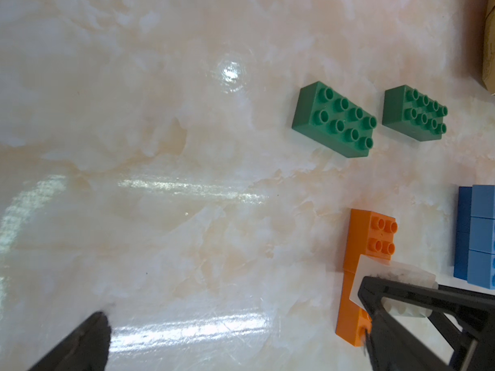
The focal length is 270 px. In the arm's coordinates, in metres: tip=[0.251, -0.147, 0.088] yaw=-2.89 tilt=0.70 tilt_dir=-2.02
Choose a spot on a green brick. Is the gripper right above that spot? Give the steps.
Green brick: at (335, 122)
Going straight down, the gripper lands at: (181, 265)
Error right in the image ≈ 0.103 m
Error up in the image ≈ 0.085 m
Image right, in the arm's axes = (cos(yaw), sin(yaw)) = (cos(-2.89), sin(-2.89)) = (-0.969, -0.249)
Image up, in the arm's axes = (-sin(yaw), cos(yaw)) = (0.249, -0.969)
Move = error right * image right + error up * image up = 0.103 * (-0.969, -0.249) + 0.085 * (0.249, -0.969) = (-0.079, -0.108) m
Goal = tip + move = (0.251, -0.147) + (-0.079, -0.108) = (0.172, -0.255) m
Distance to move = sqrt((-0.079)^2 + (-0.108)^2) = 0.134 m
Lined up (within 0.02 m)? 0.134 >= 0.02, so no
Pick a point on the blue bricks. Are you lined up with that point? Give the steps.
Blue bricks: at (494, 234)
Going straight down, the gripper lands at: (181, 265)
Error right in the image ≈ 0.304 m
Error up in the image ≈ -0.004 m
Image right, in the arm's axes = (cos(yaw), sin(yaw)) = (cos(-2.89), sin(-2.89)) = (-0.969, -0.249)
Image up, in the arm's axes = (-sin(yaw), cos(yaw)) = (0.249, -0.969)
Move = error right * image right + error up * image up = 0.304 * (-0.969, -0.249) + (-0.004) * (0.249, -0.969) = (-0.296, -0.072) m
Goal = tip + move = (0.251, -0.147) + (-0.296, -0.072) = (-0.045, -0.219) m
Distance to move = sqrt((-0.296)^2 + (-0.072)^2) = 0.305 m
Lined up (within 0.02 m)? 0.305 >= 0.02, so no
